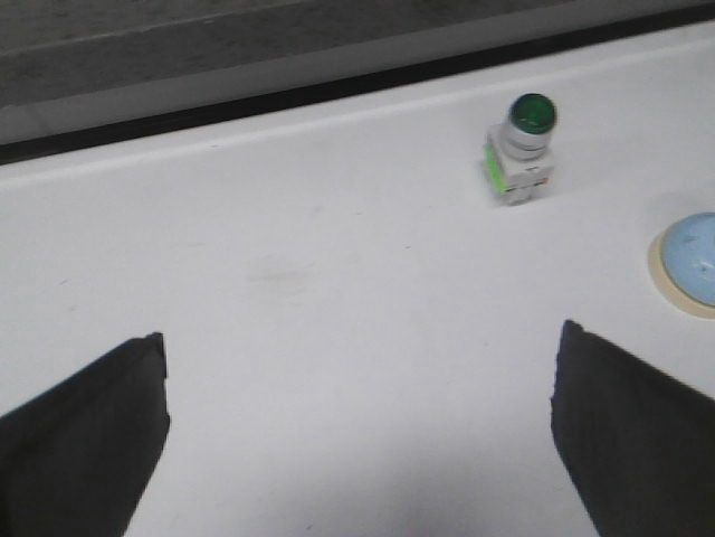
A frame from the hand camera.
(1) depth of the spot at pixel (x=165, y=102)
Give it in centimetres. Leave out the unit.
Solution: 37.6
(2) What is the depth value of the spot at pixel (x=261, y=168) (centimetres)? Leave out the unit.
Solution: 38.1
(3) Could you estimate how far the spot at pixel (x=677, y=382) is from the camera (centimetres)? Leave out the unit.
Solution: 7.7
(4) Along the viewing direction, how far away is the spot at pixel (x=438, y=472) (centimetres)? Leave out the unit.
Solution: 30.1
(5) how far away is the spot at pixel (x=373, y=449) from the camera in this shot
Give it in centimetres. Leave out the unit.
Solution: 30.6
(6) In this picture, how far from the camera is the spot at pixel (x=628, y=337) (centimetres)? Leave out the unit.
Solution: 32.8
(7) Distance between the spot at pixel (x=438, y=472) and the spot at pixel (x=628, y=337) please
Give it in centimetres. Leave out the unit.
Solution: 13.8
